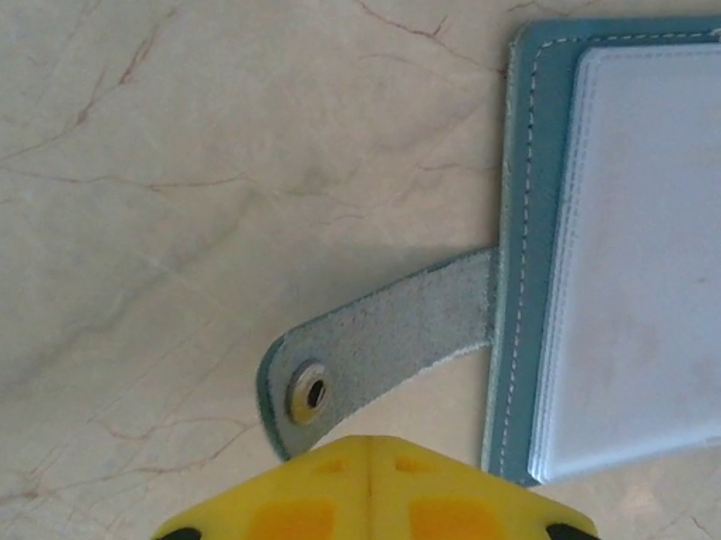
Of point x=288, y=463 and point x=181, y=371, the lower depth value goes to point x=288, y=463.
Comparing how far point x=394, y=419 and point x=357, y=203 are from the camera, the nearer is point x=357, y=203.
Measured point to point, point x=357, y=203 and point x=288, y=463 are 2 in apart.
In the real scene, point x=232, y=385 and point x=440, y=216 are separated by 2 in, point to point.
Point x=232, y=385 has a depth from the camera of 4 in.
